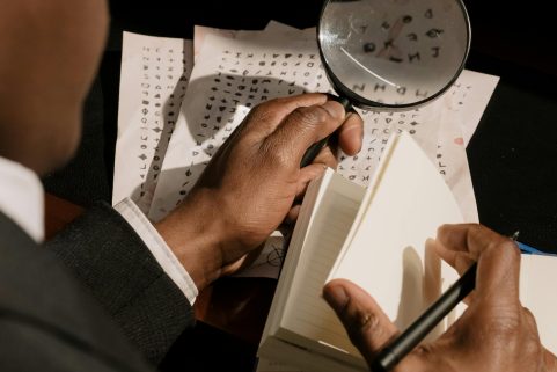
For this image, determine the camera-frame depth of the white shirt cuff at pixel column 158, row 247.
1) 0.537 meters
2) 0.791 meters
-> 2
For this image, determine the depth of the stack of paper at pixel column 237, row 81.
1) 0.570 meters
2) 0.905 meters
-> 2
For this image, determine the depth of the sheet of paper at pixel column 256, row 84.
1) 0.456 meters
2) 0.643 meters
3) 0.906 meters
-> 3
